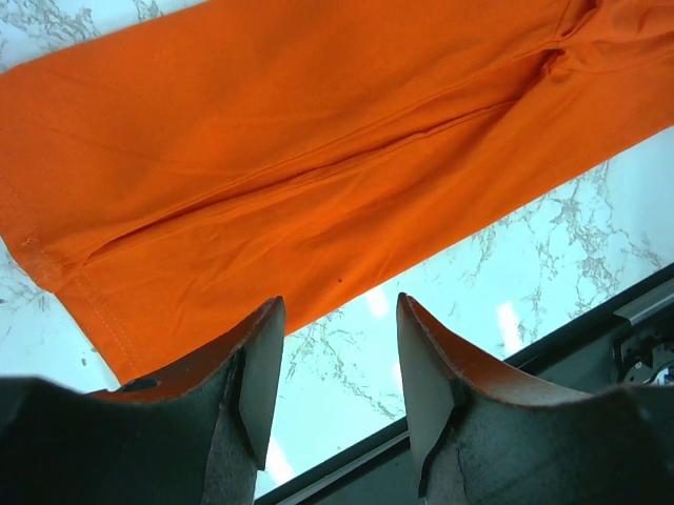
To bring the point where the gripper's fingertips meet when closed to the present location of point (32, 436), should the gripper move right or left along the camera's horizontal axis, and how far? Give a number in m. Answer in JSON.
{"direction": "left", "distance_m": 0.024}

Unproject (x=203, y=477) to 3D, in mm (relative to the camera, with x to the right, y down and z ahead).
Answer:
(-23, 37, 68)

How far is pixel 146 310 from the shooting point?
10.81 inches

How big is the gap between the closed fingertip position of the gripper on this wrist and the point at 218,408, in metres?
0.08

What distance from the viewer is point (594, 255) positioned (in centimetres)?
39.7

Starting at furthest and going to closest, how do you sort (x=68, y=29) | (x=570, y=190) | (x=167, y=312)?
1. (x=570, y=190)
2. (x=167, y=312)
3. (x=68, y=29)

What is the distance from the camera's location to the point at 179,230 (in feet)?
0.88

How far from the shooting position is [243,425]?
8.9 centimetres

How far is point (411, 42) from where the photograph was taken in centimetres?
28.2

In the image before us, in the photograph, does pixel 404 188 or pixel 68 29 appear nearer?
pixel 68 29

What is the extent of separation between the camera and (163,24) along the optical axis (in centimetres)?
23.7

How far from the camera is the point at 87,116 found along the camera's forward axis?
0.780 ft

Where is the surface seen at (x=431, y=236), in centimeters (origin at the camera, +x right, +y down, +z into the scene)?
(7.0, -1.4, 32.7)

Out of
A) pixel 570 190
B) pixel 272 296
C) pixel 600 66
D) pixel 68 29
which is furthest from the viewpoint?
pixel 570 190

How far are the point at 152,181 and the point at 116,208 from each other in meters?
0.03

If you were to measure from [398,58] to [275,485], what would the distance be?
35.3 centimetres

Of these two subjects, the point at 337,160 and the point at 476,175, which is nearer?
the point at 337,160

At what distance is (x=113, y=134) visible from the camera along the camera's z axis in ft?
0.80

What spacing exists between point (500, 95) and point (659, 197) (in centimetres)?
22.2

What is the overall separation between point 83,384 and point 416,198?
26.7cm

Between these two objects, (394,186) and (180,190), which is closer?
(180,190)

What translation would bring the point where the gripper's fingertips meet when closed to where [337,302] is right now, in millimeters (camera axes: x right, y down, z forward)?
(-3, 18, 165)

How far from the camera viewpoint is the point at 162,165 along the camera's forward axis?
25.7 cm

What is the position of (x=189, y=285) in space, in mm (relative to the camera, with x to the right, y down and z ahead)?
(-105, 21, 280)

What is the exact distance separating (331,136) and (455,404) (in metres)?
0.24

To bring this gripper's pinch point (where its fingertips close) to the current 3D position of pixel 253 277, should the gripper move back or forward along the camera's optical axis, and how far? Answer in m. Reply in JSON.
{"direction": "forward", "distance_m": 0.143}

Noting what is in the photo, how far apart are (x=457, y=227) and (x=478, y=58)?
12.6 cm
